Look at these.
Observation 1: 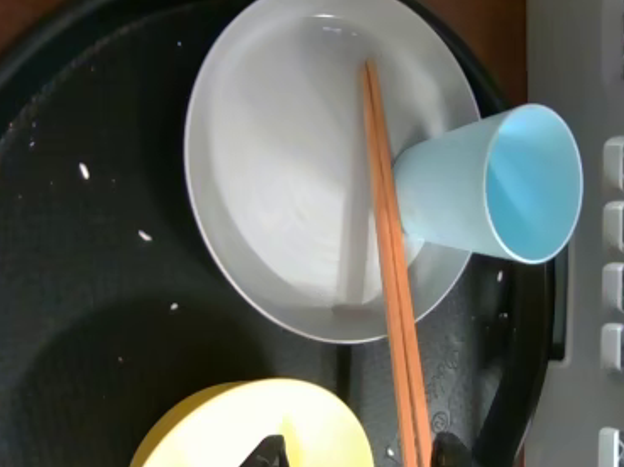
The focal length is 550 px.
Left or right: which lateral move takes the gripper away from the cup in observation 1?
left
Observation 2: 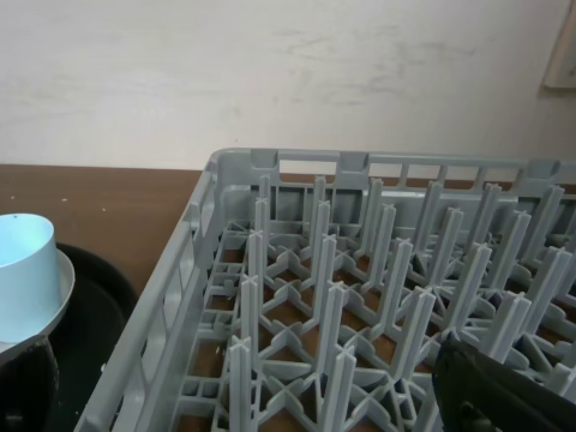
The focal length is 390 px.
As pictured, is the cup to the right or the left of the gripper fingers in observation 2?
left
